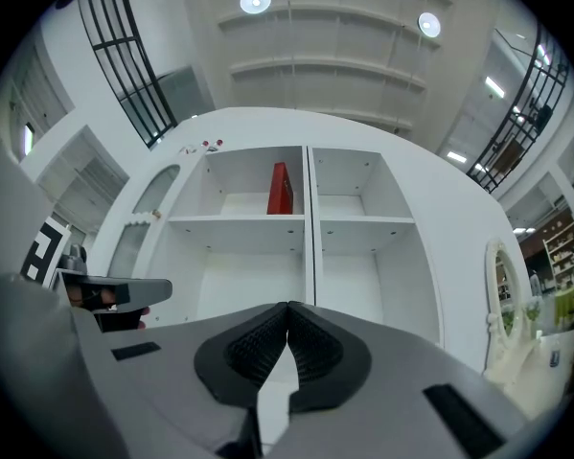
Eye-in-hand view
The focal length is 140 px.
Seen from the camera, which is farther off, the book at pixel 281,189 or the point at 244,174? the point at 244,174
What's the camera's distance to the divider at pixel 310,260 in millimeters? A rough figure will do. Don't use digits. two hundred eighty-one millimetres
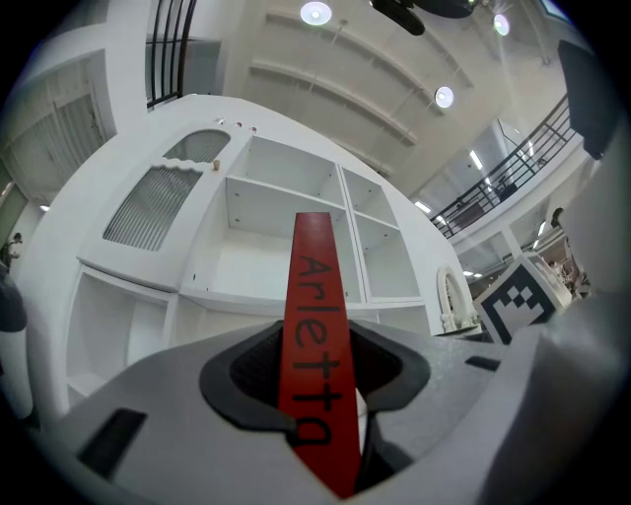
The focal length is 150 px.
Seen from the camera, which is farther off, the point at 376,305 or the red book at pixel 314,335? the point at 376,305
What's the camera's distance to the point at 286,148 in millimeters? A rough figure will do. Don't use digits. five hundred eighty-one millimetres
